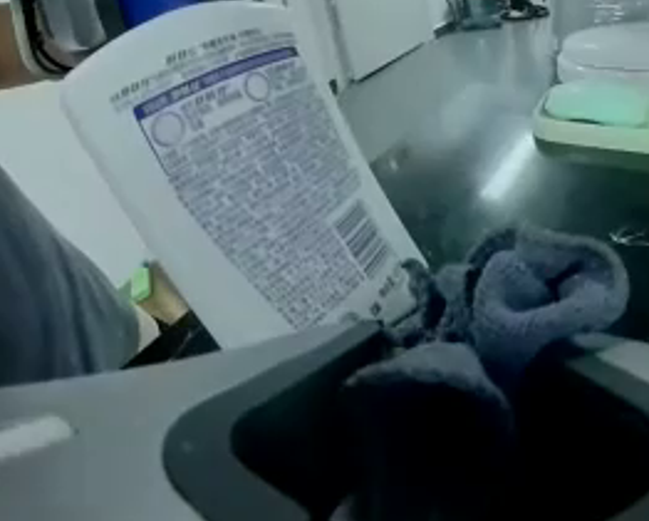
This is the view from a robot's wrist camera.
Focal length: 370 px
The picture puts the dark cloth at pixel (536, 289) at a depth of 8.9 cm.
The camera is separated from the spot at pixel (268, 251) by 12.3 cm.
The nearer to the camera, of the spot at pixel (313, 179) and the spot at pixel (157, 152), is the spot at pixel (157, 152).
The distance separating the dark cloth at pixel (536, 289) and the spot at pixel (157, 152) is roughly 11.1 cm.
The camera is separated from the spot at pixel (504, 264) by 9.3 cm.
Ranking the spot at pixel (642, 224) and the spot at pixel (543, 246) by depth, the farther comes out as the spot at pixel (642, 224).
